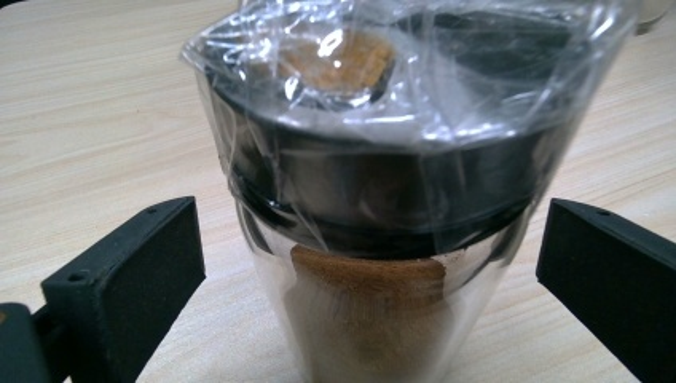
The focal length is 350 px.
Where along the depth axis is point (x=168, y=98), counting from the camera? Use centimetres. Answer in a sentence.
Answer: The distance from the camera to point (x=168, y=98) is 25.9 cm.
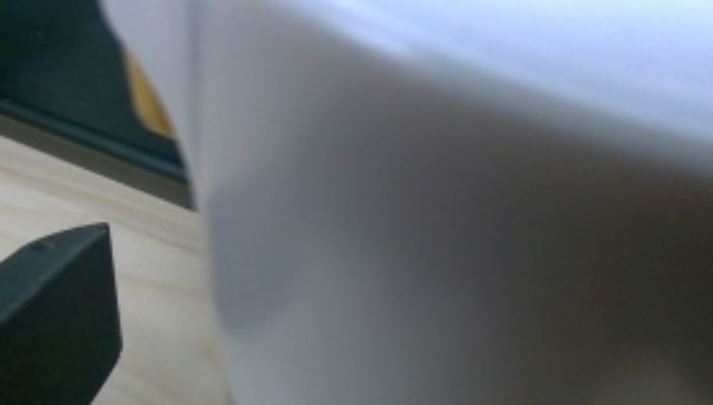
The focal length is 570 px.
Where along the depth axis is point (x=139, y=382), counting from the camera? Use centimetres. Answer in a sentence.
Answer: The distance from the camera to point (x=139, y=382) is 13.3 cm.
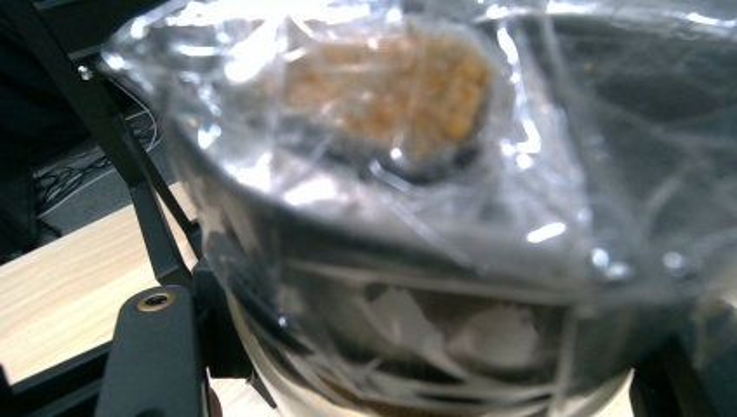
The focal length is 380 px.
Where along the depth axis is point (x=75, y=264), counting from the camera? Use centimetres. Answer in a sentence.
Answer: The distance from the camera to point (x=75, y=264) is 35.4 cm.
